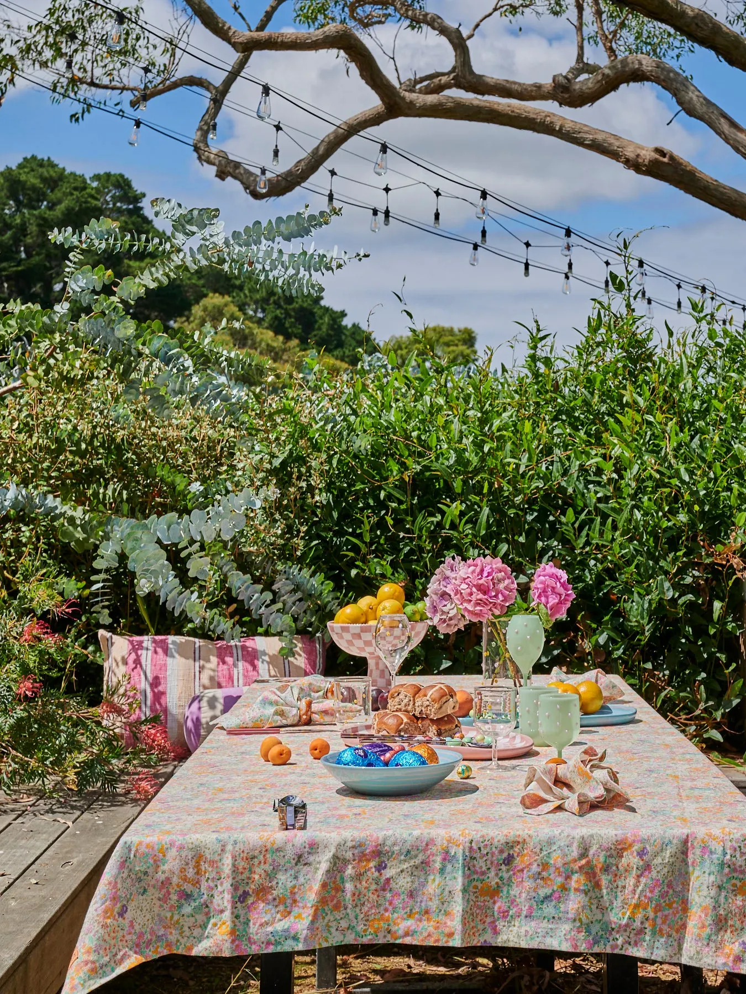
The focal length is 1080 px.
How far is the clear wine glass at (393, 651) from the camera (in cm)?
259.4
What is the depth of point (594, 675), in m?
3.107
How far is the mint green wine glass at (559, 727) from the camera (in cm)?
223.2
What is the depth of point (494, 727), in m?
2.732
